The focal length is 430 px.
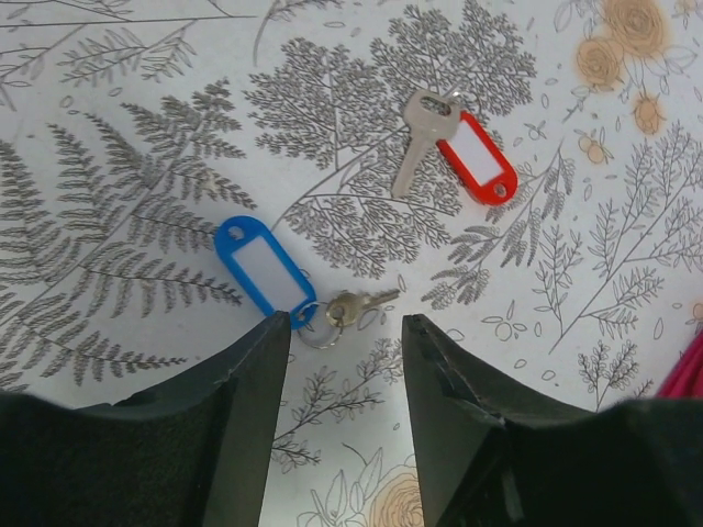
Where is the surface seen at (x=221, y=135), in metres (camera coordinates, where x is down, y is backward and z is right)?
(-0.053, -0.168, -0.052)

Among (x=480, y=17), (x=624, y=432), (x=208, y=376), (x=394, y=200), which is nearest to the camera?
(x=624, y=432)

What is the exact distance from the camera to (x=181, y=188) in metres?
0.161

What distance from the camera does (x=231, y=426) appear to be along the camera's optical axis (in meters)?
0.083

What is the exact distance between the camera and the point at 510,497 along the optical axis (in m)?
0.059

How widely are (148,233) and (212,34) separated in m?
0.086

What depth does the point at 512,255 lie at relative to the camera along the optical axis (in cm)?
19.4

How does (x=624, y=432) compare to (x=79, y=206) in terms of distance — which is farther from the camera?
(x=79, y=206)

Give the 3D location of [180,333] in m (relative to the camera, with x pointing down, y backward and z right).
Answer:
(0.023, -0.154, -0.063)

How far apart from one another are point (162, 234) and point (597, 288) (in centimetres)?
19.5

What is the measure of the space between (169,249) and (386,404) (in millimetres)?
102

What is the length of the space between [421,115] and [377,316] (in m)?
0.091

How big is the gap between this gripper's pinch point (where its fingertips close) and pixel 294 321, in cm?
2.3

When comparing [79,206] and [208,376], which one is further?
[79,206]

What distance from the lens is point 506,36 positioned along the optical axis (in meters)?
0.211

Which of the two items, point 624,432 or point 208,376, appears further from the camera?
point 208,376

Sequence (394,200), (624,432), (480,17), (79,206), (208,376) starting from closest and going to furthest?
(624,432), (208,376), (79,206), (394,200), (480,17)

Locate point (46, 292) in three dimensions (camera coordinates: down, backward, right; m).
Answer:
(0.008, -0.145, -0.105)

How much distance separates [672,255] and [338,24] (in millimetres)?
202

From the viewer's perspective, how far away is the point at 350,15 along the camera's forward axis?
19.0 cm

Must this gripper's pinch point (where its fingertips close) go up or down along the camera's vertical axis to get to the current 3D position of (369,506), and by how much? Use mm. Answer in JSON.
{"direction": "down", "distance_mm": 72}

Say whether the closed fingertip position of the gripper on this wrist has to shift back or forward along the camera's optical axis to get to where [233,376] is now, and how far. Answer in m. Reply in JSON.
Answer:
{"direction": "back", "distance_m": 0.062}

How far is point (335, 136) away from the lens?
0.590 ft

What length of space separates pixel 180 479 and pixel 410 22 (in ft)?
0.677

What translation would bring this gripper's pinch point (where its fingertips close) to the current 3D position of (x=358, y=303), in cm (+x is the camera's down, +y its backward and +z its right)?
(-0.5, -2.2, 0.6)

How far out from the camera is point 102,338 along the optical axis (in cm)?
14.7

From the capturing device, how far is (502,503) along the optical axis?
6.2 cm
